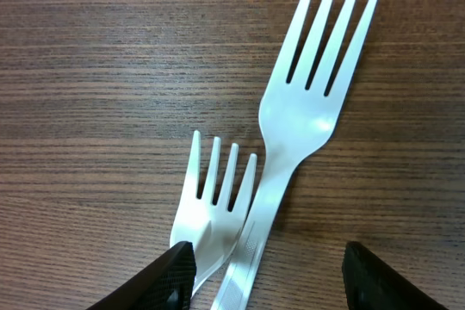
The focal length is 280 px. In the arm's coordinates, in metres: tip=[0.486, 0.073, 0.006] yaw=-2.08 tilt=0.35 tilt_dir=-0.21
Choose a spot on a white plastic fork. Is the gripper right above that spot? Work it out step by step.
White plastic fork: pixel (207, 226)
Spot straight below the gripper: (273, 236)
Gap right in the picture ≈ -0.027 m
Gap up in the picture ≈ 0.003 m
Picture right, in the arm's axes = (cos(yaw), sin(yaw)) = (cos(-2.08), sin(-2.08)) = (-0.487, -0.873)
Picture up, in the arm's axes = (-sin(yaw), cos(yaw)) = (0.873, -0.487)
Move = gap right × picture right + gap up × picture up = -0.027 × (-0.487, -0.873) + 0.003 × (0.873, -0.487) = (0.016, 0.022) m
Goal = tip + move = (0.486, 0.073) + (0.016, 0.022) = (0.502, 0.095) m
Distance to move = √(0.016² + 0.022²) = 0.027 m
Lined up (within 0.02 m)? 0.027 ≥ 0.02, so no
